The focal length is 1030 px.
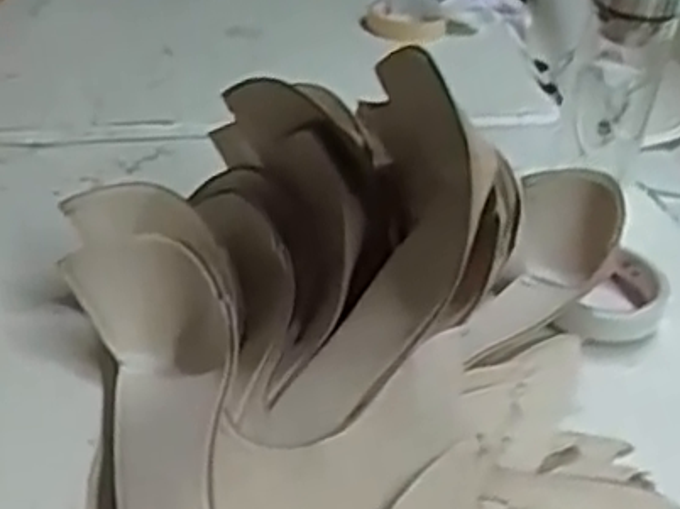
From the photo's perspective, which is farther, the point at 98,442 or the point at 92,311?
the point at 92,311

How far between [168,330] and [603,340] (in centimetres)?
28.6

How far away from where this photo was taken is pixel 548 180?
0.740 meters

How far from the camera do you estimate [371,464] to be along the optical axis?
1.682ft

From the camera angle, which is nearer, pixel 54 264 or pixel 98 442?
pixel 98 442

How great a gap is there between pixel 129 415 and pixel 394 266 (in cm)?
17.4

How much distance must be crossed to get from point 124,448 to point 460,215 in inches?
8.88

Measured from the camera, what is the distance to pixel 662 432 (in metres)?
0.644

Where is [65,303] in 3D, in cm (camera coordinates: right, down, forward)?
(-17.7, 3.2, 65.5)

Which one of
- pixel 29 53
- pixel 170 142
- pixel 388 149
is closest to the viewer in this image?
pixel 388 149

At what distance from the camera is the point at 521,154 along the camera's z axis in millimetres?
919

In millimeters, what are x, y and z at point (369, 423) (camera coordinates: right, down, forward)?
(15, 88, 532)

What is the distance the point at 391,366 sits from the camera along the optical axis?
553mm

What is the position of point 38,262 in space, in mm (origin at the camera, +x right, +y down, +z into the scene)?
(-192, 5, 647)

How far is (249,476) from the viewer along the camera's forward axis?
1.681 ft

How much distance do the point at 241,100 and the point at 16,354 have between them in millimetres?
217

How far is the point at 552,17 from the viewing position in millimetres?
1308

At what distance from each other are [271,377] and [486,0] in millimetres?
737

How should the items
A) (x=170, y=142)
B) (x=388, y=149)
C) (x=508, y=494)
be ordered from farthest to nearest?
(x=170, y=142), (x=388, y=149), (x=508, y=494)

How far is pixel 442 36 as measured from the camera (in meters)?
1.145

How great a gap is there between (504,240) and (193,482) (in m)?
0.318

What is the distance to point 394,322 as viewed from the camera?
56.6cm

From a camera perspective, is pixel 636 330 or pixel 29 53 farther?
pixel 29 53
